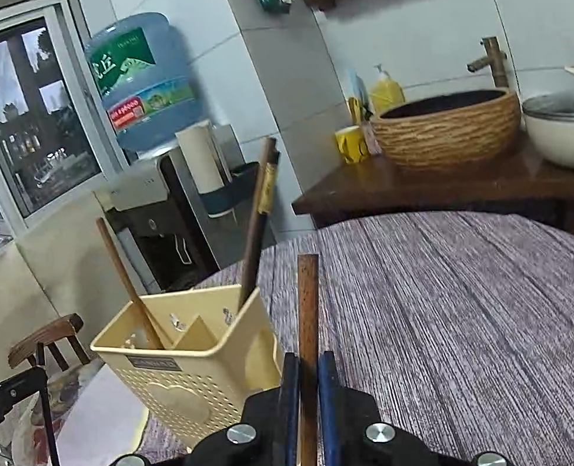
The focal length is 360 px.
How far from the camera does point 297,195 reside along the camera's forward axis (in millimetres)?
1020

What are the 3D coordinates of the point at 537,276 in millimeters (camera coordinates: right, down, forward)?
(294, 44, 349)

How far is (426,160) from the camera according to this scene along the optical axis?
2.407 feet

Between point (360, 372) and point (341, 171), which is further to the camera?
point (341, 171)

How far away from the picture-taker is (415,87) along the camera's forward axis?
1.039m

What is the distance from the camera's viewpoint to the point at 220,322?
0.277 metres

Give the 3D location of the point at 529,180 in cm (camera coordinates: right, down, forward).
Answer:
(46.1, -11.4, 57.8)

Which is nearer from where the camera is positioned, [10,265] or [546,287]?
[546,287]

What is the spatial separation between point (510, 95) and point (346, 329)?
25.28 inches

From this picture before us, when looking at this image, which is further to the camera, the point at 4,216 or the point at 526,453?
the point at 4,216

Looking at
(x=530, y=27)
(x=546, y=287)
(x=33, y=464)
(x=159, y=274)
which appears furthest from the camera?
(x=159, y=274)

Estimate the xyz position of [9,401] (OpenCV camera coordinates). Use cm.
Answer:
(-20.0, 11.0, 17.8)

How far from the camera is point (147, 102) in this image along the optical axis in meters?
0.857

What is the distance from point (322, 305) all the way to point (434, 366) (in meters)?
0.189

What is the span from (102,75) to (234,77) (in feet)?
1.216

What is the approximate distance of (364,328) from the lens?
1.301 ft

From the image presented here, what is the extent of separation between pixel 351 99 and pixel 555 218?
0.753 metres

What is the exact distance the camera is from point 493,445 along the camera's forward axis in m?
0.206

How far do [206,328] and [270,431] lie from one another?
8.70 inches

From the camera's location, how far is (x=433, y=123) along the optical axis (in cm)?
67.2

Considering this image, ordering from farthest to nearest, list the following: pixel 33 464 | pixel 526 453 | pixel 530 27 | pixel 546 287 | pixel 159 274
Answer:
1. pixel 159 274
2. pixel 530 27
3. pixel 33 464
4. pixel 546 287
5. pixel 526 453

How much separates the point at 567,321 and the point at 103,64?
1.085 meters

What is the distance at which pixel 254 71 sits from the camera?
2.898 ft
